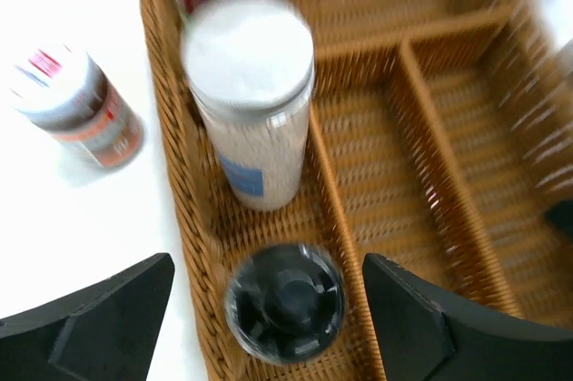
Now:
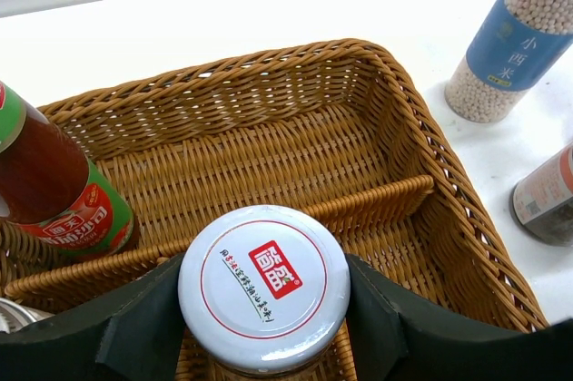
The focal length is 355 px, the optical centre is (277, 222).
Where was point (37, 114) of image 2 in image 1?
out of view
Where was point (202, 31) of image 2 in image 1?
out of view
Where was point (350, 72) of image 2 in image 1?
out of view
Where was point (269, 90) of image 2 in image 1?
out of view
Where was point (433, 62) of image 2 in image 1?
out of view
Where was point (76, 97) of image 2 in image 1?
out of view
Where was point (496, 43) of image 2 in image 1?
out of view
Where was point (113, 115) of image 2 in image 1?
out of view
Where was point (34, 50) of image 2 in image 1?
out of view
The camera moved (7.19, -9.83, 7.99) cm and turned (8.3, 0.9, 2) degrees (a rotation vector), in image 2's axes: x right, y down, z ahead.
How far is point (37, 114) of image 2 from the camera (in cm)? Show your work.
Match in image 1: out of view, so can't triangulate
Depth by eye ≈ 15.6 cm
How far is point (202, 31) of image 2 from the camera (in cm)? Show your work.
Match in image 1: out of view, so can't triangulate
Depth by eye ≈ 35.1 cm
